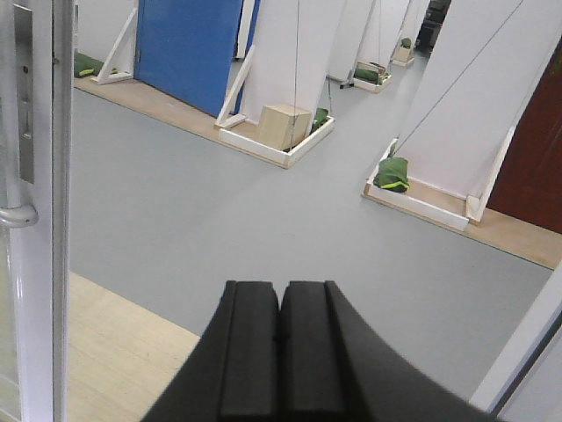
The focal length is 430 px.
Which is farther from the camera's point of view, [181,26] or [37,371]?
[181,26]

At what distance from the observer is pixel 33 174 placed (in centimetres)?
56.9

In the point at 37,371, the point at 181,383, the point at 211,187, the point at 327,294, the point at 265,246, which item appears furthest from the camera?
the point at 211,187

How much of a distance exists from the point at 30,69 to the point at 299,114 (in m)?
2.564

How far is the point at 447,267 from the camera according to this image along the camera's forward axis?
7.388 ft

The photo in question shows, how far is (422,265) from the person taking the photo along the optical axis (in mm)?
2222

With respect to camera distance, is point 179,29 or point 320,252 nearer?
point 320,252

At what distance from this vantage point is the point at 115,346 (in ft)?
4.445

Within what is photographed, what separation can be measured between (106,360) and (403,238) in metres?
1.651

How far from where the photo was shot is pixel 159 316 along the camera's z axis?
1.507m

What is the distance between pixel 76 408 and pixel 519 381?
109.1cm

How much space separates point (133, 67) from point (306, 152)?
66.51 inches

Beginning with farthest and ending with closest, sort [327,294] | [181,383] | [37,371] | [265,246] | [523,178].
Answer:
[523,178] > [265,246] > [37,371] > [327,294] > [181,383]

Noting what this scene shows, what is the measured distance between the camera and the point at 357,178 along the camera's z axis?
3024 mm

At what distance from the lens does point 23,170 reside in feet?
1.843

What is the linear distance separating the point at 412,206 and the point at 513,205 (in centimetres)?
82.4

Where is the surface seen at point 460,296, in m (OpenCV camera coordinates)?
(0.846, 0.461, 2.049)

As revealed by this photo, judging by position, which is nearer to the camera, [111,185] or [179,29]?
[111,185]

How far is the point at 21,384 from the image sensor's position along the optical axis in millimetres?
727

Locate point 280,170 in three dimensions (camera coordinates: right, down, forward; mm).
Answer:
(6, -184, 2838)

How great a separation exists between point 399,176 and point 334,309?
275.0 centimetres

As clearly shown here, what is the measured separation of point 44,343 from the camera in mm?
736

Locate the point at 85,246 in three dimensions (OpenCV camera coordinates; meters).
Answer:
(-0.773, 0.193, 1.748)
